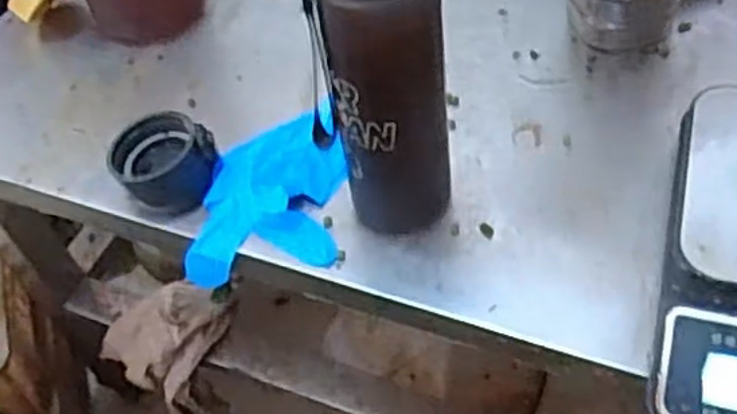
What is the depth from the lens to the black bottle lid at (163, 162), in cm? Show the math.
Edges: (116, 137), (207, 192)
Actual size parallel to the image plane ≈ 7.0 cm
Size in the image = √((207 - 116)² + (192 - 137)²) = 106 px
Focal length ≈ 850 px
Distance from the camera = focal length × actual size / size in the image = 850 × 7.0 / 106 = 56.1 cm
